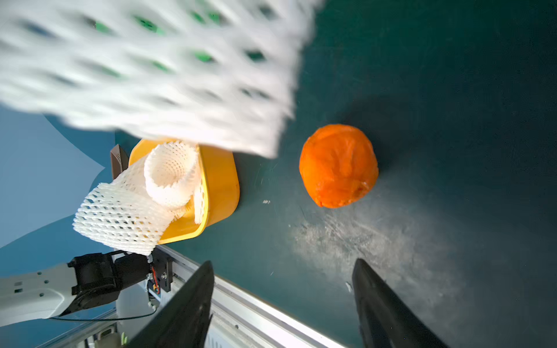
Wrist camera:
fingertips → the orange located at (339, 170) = 8.2 centimeters.
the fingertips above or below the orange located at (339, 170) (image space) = Below.
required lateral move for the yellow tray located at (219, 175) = Left.
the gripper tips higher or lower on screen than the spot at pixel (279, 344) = Higher.
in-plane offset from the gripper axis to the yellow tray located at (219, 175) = 8.0 centimeters to the left / 4.0 centimeters down.
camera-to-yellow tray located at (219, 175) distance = 25.5 centimeters.
